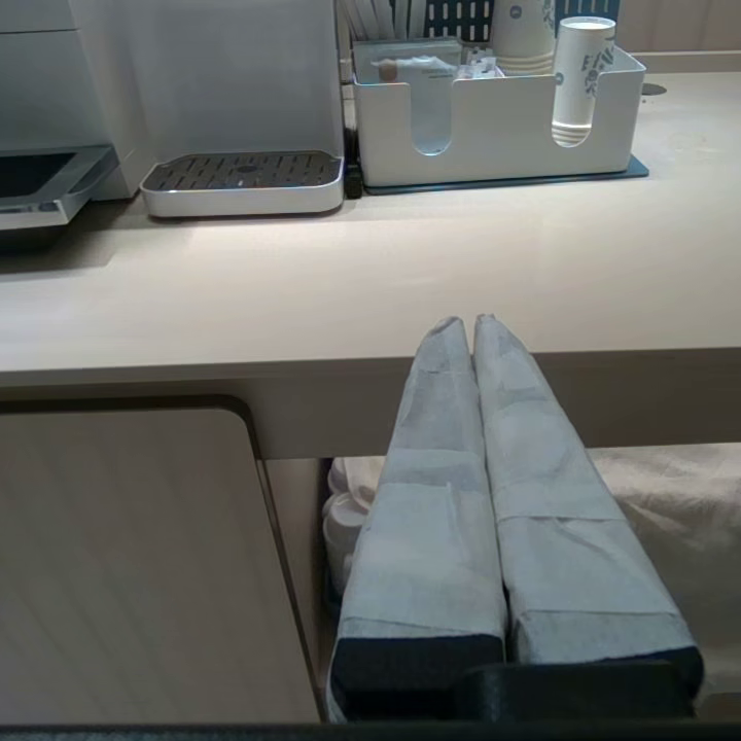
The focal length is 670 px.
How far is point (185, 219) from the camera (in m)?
0.64
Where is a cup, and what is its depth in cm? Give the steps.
Position in the image: (528, 47)
Edges: (490, 37), (554, 37)
Size in pixels = 554 - 490 = 64 px
Physical size ~ 6.4 cm
Depth = focal length * physical size / size in pixels = 670 * 6.4 / 64 = 67.0 cm
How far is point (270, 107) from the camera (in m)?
0.67
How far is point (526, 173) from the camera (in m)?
0.68
